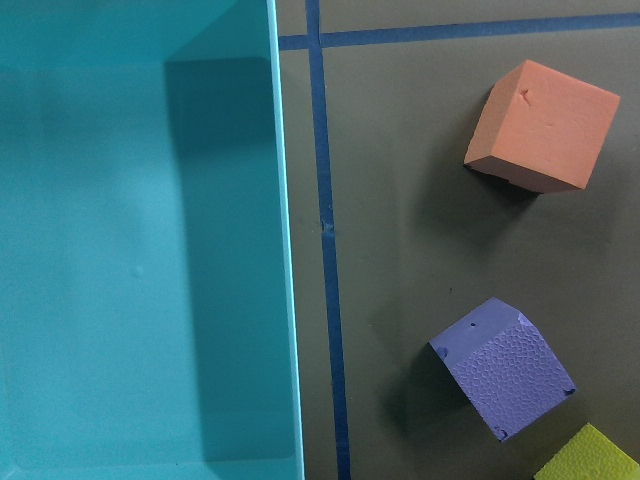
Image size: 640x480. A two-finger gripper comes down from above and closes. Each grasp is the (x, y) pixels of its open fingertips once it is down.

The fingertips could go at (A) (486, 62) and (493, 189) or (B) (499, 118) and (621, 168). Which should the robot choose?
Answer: A

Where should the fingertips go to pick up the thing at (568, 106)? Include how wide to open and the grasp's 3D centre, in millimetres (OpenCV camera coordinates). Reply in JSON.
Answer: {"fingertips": [[543, 208], [578, 76]], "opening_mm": 90, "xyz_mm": [161, -66, 311]}

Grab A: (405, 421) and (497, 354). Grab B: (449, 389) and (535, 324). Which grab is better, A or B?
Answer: B

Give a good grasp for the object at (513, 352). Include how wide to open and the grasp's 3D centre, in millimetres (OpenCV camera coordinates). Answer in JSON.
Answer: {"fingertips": [[447, 397], [545, 328]], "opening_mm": 83, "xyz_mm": [122, 84, 324]}

